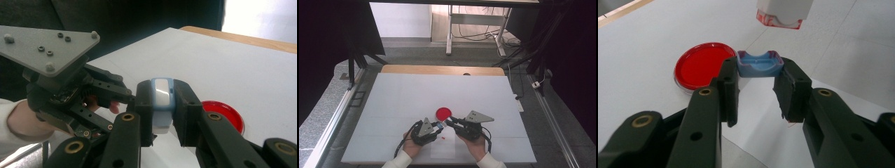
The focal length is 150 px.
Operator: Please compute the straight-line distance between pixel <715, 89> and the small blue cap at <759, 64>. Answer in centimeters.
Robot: 2.8
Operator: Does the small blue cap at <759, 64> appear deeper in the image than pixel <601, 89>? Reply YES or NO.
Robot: NO
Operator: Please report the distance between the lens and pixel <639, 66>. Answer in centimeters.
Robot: 21.5
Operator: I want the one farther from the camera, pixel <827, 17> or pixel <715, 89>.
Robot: pixel <827, 17>
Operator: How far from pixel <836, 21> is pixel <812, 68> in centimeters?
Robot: 10.9
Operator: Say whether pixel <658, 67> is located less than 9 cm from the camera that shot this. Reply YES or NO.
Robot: NO
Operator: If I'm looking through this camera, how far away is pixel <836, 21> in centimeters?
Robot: 22.9
